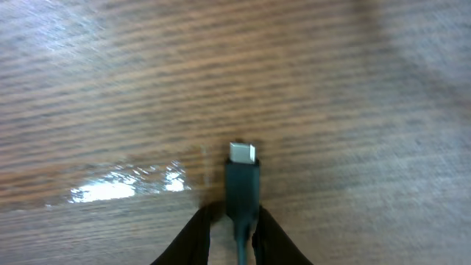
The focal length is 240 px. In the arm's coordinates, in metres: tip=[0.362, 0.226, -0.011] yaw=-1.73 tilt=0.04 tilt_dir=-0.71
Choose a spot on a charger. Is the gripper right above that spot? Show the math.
Charger: pixel (241, 185)
Where the gripper would land: (232, 219)
Gap right in the picture ~ 0.003 m
Gap up in the picture ~ 0.019 m
Picture right, in the arm's axes = (cos(yaw), sin(yaw)) = (cos(-1.73), sin(-1.73)) = (-0.159, -0.987)
Picture up, in the arm's axes = (-sin(yaw), cos(yaw)) = (0.987, -0.159)
Move = gap right * picture right + gap up * picture up = 0.003 * (-0.159, -0.987) + 0.019 * (0.987, -0.159) = (0.018, -0.006) m
New position = tip + move = (0.362, 0.226) + (0.018, -0.006) = (0.380, 0.220) m
Distance to move = sqrt(0.018**2 + (-0.006)**2) = 0.019 m
Lined up (within 0.02 m)? 0.019 < 0.02, so yes
